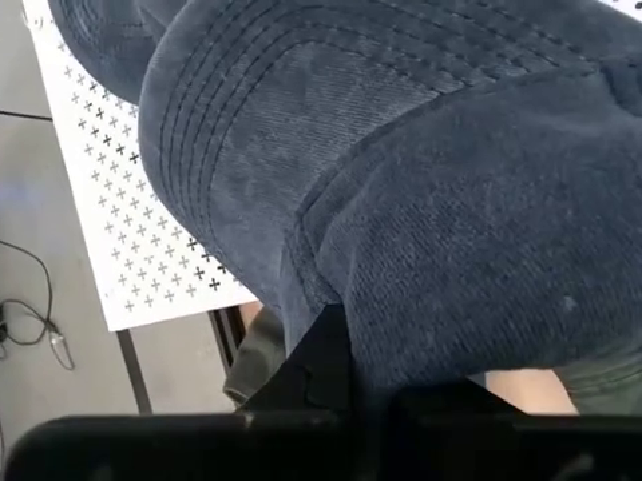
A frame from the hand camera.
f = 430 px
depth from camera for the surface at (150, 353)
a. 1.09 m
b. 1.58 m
b
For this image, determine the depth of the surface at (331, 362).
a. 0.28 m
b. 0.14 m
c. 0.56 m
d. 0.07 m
d
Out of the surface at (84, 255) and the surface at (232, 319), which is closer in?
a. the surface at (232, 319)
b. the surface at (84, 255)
a
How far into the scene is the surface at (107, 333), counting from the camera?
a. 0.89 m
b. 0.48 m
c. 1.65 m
c
